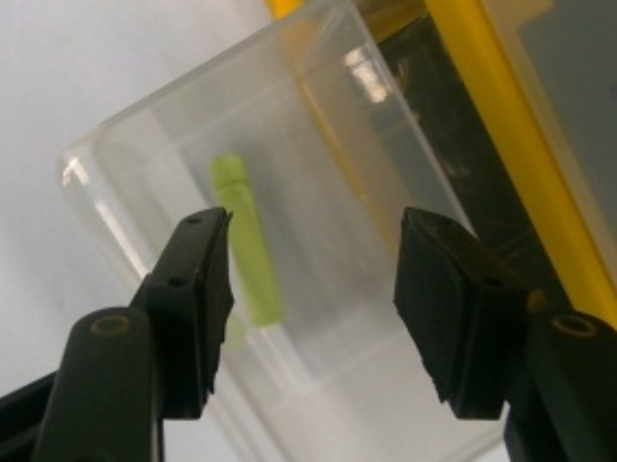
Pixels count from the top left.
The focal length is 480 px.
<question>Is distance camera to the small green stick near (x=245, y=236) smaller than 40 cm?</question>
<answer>Yep</answer>
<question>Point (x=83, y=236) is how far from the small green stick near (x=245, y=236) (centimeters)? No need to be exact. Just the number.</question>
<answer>7</answer>
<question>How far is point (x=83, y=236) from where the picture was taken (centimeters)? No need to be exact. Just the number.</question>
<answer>20</answer>
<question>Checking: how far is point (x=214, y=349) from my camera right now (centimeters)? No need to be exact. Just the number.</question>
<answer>9</answer>
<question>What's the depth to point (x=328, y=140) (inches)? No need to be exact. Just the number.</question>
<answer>8</answer>
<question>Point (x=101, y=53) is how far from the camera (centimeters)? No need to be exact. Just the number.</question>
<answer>19</answer>
